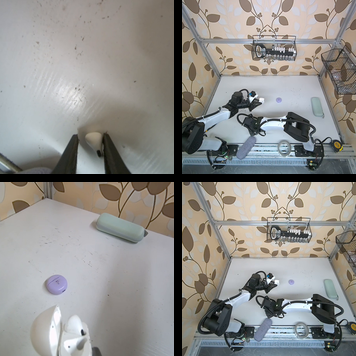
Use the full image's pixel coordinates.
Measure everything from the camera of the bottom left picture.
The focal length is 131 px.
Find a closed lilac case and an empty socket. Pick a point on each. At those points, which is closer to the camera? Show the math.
Closed lilac case: at (57, 285), depth: about 30.4 cm
Empty socket: at (78, 345), depth: about 8.8 cm
Comparison: 8.8 < 30.4
Closer to the camera: empty socket
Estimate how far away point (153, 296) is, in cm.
33.8
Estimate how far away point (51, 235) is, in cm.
46.8
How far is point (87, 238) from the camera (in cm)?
48.1
